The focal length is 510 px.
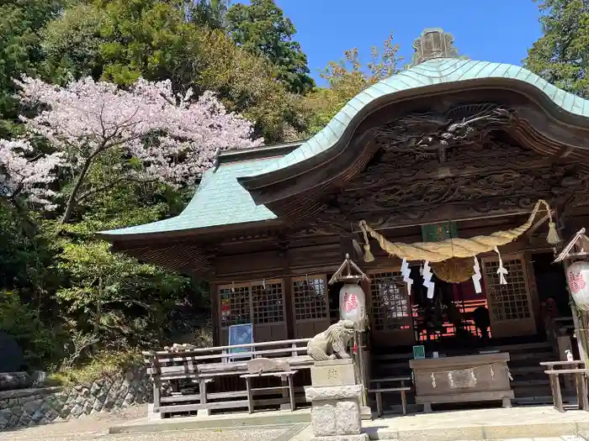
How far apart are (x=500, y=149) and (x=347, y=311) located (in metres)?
3.37

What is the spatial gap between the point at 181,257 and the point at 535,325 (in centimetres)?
733

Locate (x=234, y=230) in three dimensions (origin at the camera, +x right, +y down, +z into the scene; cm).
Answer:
(-112, 19, 951)

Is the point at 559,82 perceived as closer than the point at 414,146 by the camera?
No

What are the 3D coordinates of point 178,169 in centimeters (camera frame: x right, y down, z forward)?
(-457, -203, 2017)

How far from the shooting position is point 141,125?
17984 mm

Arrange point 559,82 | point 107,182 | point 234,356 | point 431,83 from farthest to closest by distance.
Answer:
point 559,82 → point 107,182 → point 234,356 → point 431,83

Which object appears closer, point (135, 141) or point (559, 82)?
point (135, 141)

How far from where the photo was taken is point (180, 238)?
9836 mm

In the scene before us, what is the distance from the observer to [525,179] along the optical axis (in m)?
7.84

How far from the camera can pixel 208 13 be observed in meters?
30.2

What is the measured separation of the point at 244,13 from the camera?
3650 cm

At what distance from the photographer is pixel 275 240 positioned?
1041 centimetres

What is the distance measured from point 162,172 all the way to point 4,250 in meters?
6.10

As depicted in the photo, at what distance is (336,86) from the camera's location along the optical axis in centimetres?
2961

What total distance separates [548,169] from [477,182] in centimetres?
110

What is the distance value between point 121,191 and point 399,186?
536 inches

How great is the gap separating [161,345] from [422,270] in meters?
12.5

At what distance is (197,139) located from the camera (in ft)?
68.8

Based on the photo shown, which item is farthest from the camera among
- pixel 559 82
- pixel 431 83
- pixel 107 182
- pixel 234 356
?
pixel 559 82

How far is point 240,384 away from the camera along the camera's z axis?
10.2 meters

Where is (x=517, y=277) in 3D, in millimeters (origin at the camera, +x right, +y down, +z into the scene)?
(4442, 1138, 10148)
